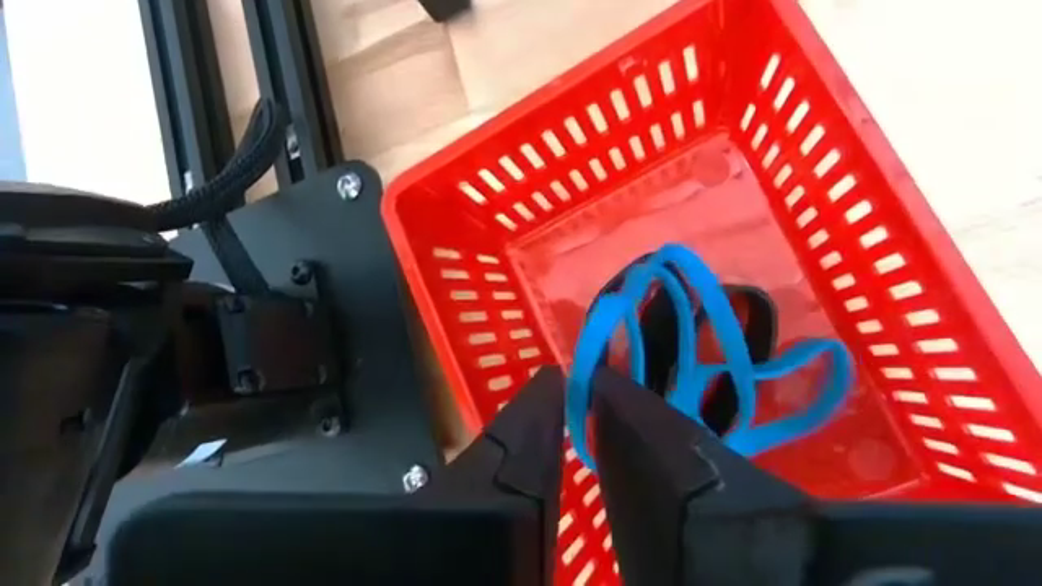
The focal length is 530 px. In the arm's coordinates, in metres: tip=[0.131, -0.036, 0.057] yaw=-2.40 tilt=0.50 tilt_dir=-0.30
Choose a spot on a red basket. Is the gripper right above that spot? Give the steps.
Red basket: pixel (847, 214)
Spot straight below the gripper: (614, 369)
Gap right in the picture ~ 0.062 m
Gap up in the picture ~ 0.041 m
Picture right, in the arm's axes = (cos(yaw), sin(yaw)) = (cos(-2.40), sin(-2.40)) = (-0.737, -0.675)
Picture up, in the arm's axes = (-sin(yaw), cos(yaw)) = (0.675, -0.737)
Move = gap right * picture right + gap up * picture up = 0.062 * (-0.737, -0.675) + 0.041 * (0.675, -0.737) = (-0.018, -0.072) m
Goal = tip + move = (0.131, -0.036) + (-0.018, -0.072) = (0.113, -0.108) m
Distance to move = sqrt((-0.018)**2 + (-0.072)**2) = 0.074 m
Lined up (within 0.02 m)? 0.074 >= 0.02, so no
